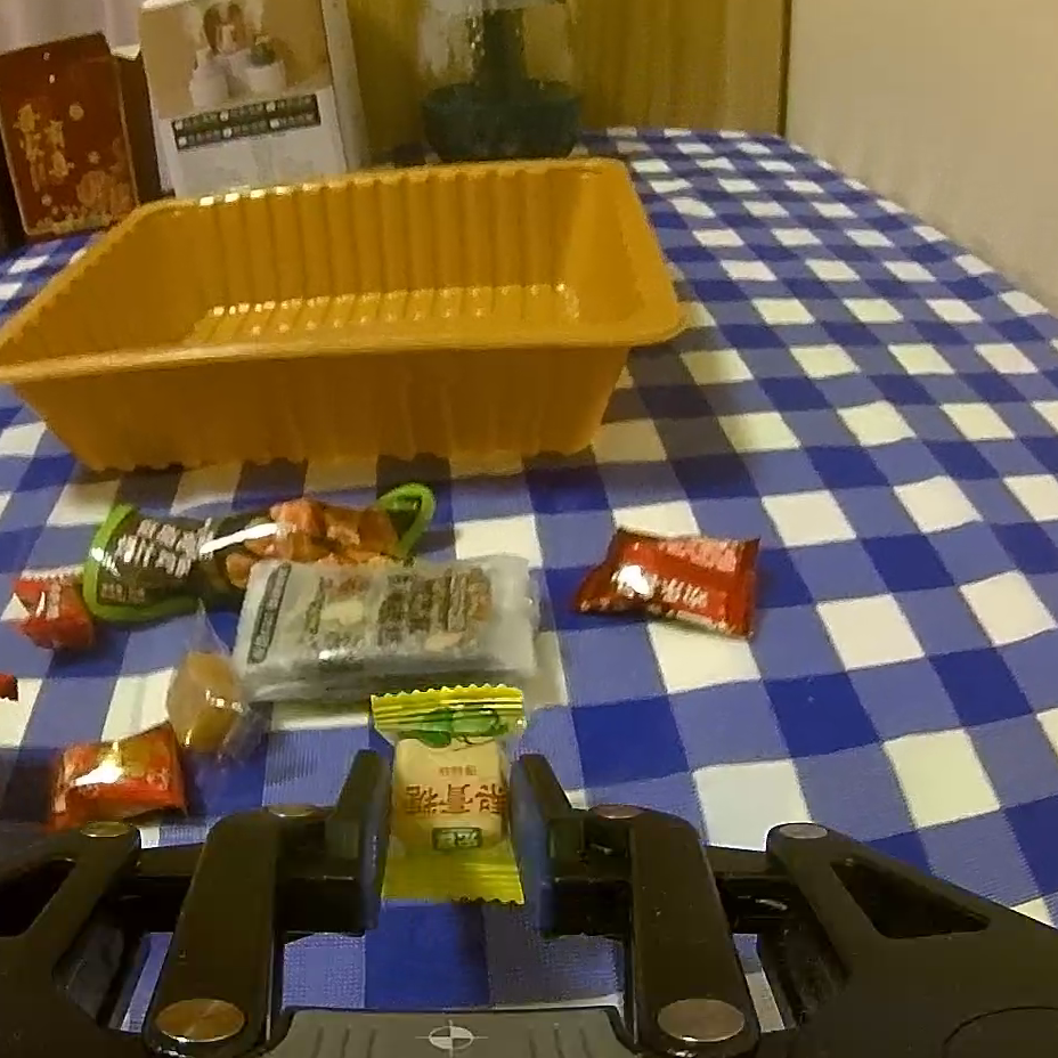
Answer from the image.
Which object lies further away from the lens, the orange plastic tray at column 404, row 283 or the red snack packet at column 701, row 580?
The more distant is the orange plastic tray.
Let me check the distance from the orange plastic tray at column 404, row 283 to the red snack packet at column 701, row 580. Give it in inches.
Close to 10.7in.
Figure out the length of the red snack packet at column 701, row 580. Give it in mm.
It's about 48mm long.
